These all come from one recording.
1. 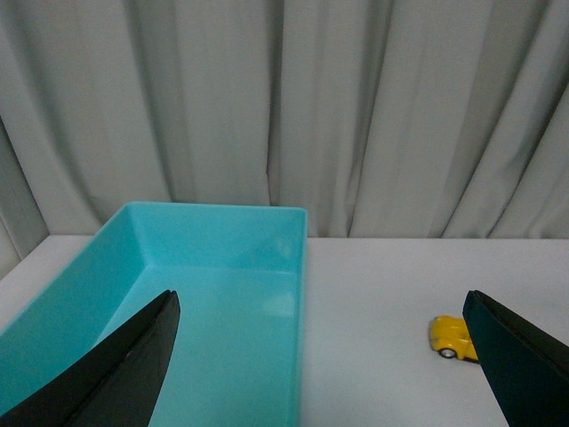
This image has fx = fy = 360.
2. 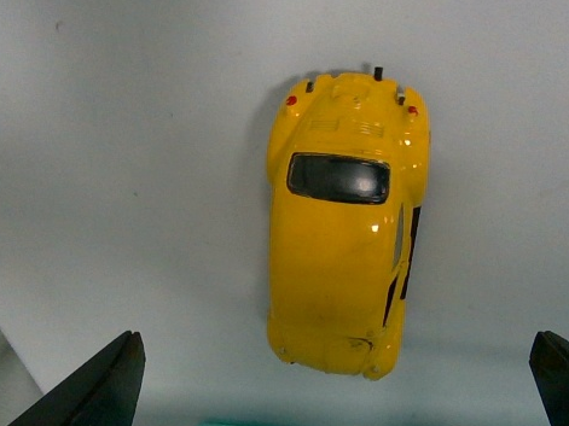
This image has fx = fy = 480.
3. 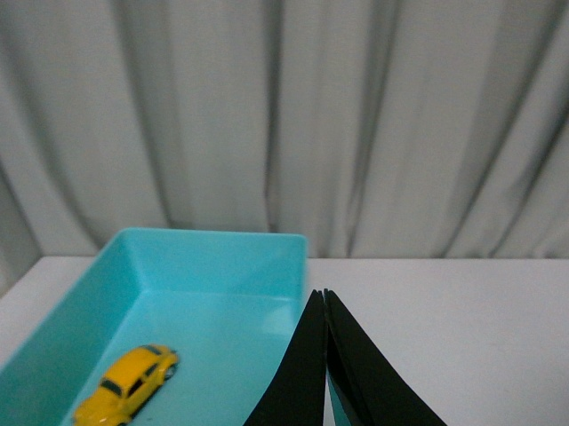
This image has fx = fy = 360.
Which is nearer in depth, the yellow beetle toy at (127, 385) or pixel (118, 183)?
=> The yellow beetle toy at (127, 385).
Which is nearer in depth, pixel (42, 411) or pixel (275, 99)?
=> Pixel (42, 411).
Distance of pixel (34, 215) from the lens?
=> About 509mm.
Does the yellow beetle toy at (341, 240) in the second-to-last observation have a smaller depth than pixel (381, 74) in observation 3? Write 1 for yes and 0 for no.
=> 1
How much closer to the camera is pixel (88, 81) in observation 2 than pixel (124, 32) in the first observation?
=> 228mm.
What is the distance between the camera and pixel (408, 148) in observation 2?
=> About 122mm.
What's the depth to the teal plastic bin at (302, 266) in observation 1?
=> About 363mm.
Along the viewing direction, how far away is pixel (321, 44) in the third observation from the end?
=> About 403mm.
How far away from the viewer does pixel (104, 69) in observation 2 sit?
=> About 160mm.
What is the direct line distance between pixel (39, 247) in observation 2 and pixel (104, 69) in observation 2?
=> About 87mm.
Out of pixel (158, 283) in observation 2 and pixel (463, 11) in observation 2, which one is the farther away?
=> Pixel (158, 283) in observation 2.
